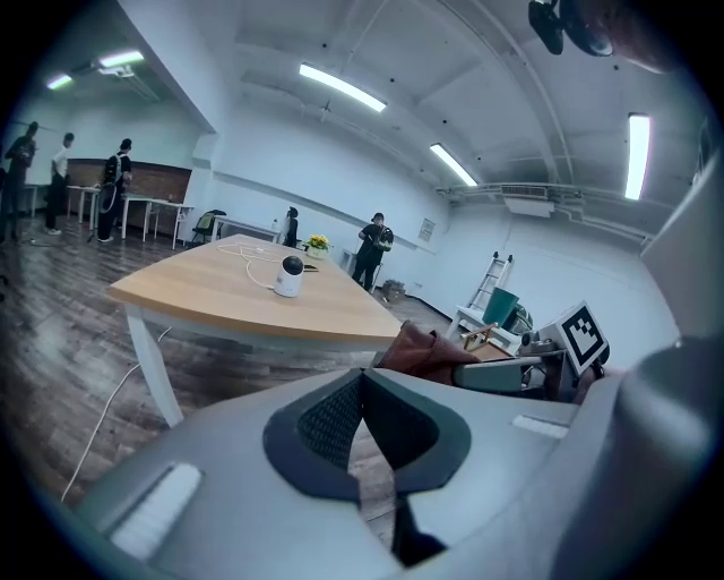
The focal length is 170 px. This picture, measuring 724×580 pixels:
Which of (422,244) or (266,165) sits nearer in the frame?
(266,165)

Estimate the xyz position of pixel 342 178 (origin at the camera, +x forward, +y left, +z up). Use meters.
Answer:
(3.088, 0.368, 2.179)

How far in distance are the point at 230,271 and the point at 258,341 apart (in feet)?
0.989

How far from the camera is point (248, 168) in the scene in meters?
2.399

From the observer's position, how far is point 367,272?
3302mm

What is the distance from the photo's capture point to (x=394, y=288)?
4218 mm

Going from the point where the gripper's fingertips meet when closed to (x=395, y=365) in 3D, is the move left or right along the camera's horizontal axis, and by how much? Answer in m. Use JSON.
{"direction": "right", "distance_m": 0.032}

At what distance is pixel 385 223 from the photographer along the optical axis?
3.775 m

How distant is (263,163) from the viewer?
2468 millimetres

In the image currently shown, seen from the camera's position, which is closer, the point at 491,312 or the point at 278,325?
the point at 278,325

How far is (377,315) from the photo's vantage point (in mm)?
593

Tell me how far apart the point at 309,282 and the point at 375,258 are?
2581 mm

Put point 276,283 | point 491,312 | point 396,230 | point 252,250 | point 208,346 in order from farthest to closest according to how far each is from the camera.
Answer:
point 396,230 > point 491,312 > point 208,346 > point 252,250 > point 276,283

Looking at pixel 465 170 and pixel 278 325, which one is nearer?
pixel 278 325

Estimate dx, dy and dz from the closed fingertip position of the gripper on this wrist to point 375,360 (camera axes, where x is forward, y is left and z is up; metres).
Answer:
(0.452, -0.042, -0.203)

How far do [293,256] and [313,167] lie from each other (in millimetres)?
3291

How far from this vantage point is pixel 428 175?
3340mm

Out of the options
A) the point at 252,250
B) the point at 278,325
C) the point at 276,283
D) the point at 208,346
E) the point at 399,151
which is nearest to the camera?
the point at 278,325

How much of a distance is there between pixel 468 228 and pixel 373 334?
182.20 inches

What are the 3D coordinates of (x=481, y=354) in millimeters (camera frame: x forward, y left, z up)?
(869, -730, -407)

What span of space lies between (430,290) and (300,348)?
15.045 ft

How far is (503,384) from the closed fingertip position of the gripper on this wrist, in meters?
0.147

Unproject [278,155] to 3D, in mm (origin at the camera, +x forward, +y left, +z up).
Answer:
(2513, 1502, 2414)

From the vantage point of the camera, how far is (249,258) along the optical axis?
0.673m

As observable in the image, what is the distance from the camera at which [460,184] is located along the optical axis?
336.9 cm

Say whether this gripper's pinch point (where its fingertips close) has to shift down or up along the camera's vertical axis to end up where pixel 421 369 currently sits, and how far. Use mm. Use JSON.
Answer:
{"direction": "down", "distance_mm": 44}

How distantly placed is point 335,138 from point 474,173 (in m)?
2.902
